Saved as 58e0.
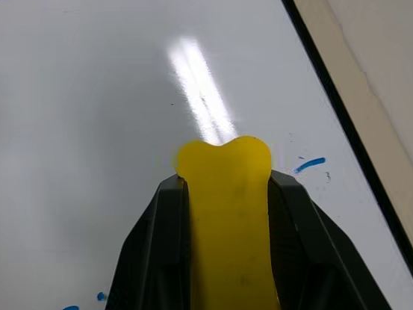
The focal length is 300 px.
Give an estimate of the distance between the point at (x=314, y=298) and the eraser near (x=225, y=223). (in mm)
Roughly 30 mm.
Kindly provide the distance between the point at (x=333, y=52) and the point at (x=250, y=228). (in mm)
Roughly 87 mm.
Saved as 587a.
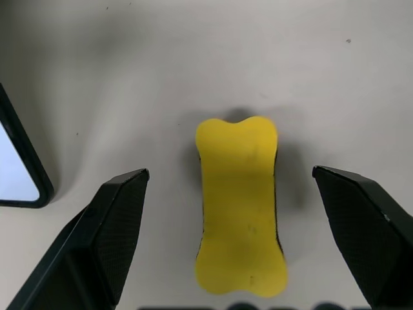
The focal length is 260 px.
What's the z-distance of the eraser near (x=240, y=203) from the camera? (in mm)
Roughly 102 mm.
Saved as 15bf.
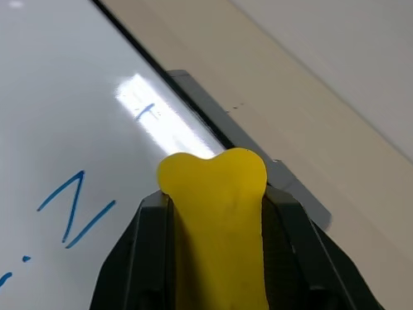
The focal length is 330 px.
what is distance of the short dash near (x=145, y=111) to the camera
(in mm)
Roughly 165 mm.
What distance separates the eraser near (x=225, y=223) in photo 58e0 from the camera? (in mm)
Roughly 86 mm.
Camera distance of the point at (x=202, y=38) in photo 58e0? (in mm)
Roughly 126 mm.
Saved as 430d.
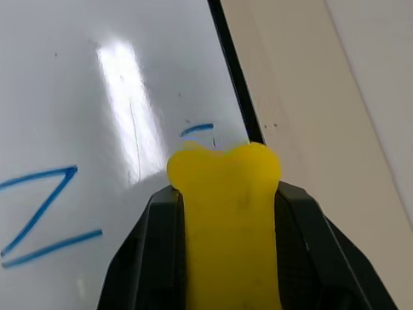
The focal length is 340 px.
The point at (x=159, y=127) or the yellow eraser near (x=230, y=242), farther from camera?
The point at (x=159, y=127).
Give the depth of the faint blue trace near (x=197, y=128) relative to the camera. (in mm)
Roughly 109 mm.
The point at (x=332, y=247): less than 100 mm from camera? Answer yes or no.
Yes.
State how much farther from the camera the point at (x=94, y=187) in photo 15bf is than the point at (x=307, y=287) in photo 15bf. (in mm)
Roughly 95 mm.
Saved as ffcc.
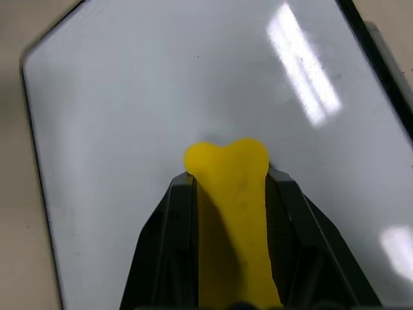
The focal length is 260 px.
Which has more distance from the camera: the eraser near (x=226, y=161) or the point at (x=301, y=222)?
The eraser near (x=226, y=161).
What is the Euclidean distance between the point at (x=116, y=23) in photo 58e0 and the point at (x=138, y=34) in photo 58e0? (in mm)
Roughly 11 mm.
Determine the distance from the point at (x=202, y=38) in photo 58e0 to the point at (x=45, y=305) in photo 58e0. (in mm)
Roughly 123 mm.
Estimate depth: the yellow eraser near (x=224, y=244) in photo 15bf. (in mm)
Roughly 85 mm.
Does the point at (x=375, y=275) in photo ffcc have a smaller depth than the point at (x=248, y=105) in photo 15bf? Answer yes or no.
Yes.
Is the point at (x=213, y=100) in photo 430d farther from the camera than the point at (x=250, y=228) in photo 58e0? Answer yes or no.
Yes.
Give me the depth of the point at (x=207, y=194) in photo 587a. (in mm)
Roughly 103 mm.
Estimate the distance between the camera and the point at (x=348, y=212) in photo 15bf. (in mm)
Roughly 376 mm.
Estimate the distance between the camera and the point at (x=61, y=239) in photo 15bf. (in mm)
Roughly 150 mm.
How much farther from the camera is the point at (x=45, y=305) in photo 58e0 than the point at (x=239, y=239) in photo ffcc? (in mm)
21 mm.
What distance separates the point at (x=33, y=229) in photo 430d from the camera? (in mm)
Roughly 100 mm.
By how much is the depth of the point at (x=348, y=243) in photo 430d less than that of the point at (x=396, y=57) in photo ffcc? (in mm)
21 mm.
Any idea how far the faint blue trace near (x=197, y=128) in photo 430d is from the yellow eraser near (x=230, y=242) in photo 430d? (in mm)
Roughly 40 mm.
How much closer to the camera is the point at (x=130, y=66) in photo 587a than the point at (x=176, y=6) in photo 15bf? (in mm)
338 mm.
